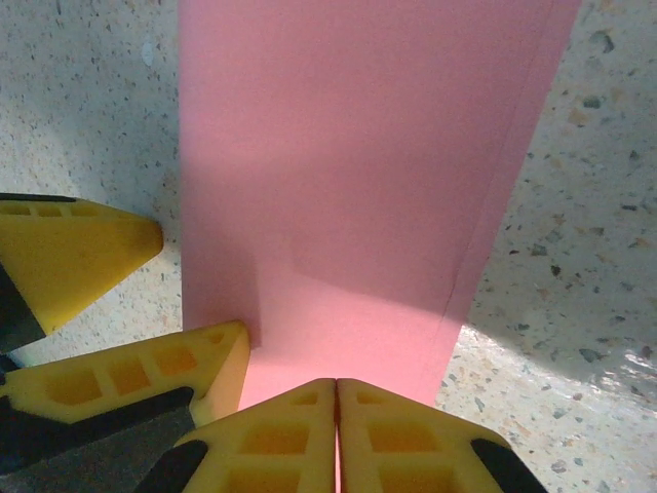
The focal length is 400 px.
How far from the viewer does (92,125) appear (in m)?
0.185

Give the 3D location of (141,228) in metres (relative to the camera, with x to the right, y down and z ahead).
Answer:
(-0.081, -0.009, 0.171)

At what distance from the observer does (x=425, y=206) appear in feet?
0.335

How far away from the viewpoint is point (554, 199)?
0.086 m

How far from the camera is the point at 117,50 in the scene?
158mm

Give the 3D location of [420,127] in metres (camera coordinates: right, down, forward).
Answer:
(0.022, -0.030, 0.097)

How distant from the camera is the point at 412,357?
11.8cm

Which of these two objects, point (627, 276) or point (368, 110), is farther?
point (368, 110)

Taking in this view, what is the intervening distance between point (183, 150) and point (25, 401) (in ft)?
0.317

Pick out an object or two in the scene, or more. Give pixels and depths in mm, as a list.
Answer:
- sheet [359, 154]: 109 mm

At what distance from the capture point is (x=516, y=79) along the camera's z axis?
3.28 inches

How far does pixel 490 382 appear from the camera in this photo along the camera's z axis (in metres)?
0.107

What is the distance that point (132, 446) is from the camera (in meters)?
0.085

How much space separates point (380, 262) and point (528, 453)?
0.211ft

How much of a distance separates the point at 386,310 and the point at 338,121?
55 millimetres

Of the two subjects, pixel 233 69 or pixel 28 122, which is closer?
pixel 233 69

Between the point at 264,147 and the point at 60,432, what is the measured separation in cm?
9.1

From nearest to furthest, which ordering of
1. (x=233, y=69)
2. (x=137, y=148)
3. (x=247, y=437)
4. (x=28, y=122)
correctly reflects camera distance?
1. (x=247, y=437)
2. (x=233, y=69)
3. (x=137, y=148)
4. (x=28, y=122)
